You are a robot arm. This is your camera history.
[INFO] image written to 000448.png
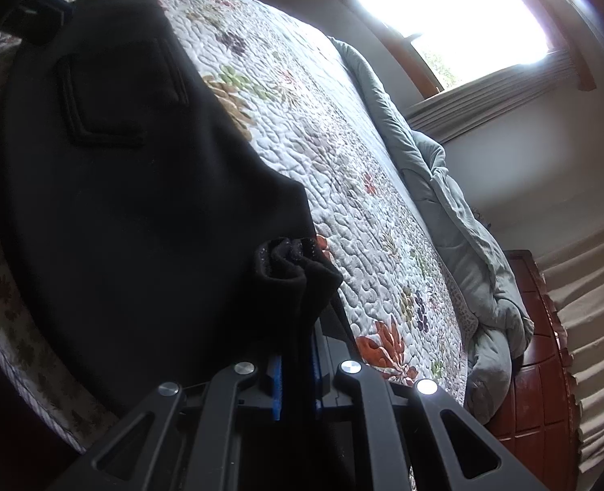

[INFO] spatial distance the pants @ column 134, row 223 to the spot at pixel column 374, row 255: 31.1 cm
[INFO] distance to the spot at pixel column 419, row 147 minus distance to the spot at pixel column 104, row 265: 105.3 cm
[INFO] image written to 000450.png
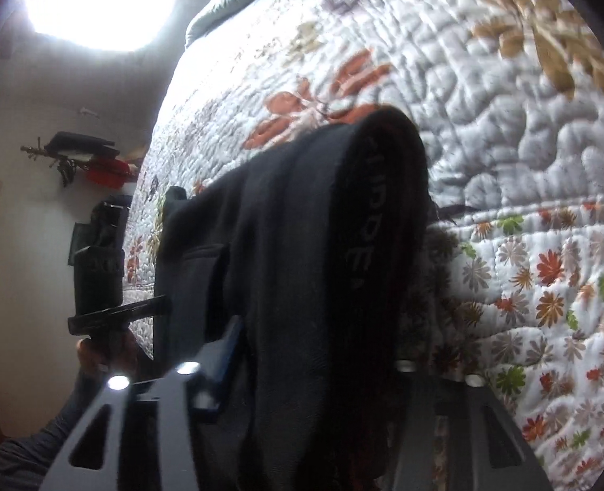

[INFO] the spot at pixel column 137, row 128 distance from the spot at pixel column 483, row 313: 347.1 cm
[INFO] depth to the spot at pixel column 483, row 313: 8.3 cm
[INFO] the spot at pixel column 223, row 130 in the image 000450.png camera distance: 29.2 cm
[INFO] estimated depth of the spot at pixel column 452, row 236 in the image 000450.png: 9.9 cm
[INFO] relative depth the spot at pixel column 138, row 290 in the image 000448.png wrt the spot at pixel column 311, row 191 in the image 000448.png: -18.4 cm
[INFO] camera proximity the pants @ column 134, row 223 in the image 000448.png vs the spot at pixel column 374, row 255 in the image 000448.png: The pants @ column 134, row 223 in the image 000448.png
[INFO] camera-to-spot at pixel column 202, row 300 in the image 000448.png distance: 13.8 cm
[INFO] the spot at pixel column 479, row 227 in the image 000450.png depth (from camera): 9.1 cm
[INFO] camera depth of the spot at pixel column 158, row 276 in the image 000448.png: 12.3 cm
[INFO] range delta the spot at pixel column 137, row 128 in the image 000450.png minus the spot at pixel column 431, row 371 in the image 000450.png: 226.9 cm
